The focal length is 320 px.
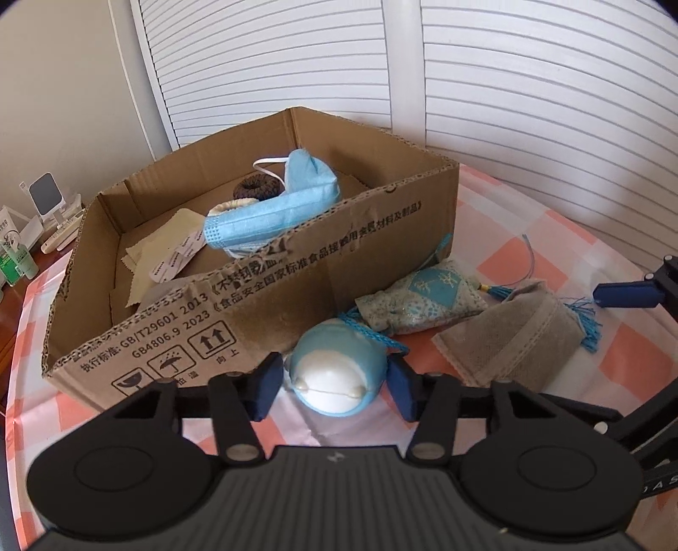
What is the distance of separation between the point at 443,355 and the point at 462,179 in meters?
0.20

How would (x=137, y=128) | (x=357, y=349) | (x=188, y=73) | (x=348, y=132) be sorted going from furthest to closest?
(x=137, y=128), (x=188, y=73), (x=348, y=132), (x=357, y=349)

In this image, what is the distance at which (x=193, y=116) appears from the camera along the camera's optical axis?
68.4 centimetres

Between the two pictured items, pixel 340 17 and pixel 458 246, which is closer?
pixel 458 246

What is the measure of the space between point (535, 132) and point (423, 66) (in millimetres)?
161

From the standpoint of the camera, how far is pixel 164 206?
1.021 ft

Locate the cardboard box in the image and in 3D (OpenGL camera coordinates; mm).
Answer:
[297, 276], at (-17, 4, -147)

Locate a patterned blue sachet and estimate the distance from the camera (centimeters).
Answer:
(424, 305), 16.8 centimeters

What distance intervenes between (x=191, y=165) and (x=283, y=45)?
12.41 inches

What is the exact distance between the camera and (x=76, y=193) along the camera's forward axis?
585 mm

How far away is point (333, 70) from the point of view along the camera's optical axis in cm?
42.3

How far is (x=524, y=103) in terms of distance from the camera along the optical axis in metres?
0.28

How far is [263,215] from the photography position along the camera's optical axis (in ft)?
0.59

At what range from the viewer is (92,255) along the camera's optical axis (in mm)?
207

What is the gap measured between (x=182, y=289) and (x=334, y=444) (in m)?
0.10

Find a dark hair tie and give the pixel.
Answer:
(257,189)

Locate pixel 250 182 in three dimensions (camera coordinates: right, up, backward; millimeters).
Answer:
(-83, 102, -295)

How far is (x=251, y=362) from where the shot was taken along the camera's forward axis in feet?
0.55

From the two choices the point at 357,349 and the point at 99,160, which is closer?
the point at 357,349

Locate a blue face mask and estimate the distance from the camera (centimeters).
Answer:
[271,212], 18.1 centimeters

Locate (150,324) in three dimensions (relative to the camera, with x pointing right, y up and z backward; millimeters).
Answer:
(-77, -16, -116)
